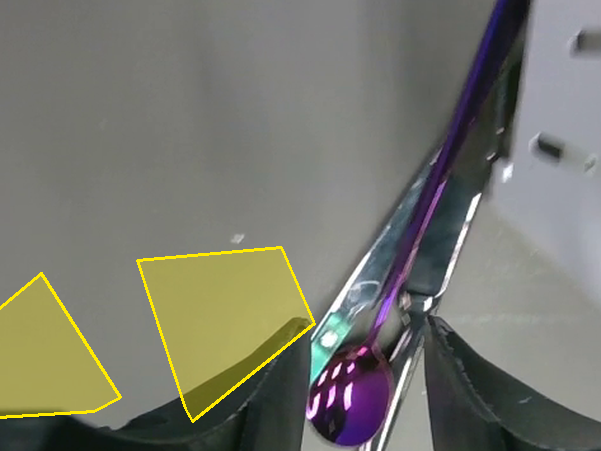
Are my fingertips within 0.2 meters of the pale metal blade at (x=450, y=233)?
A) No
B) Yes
B
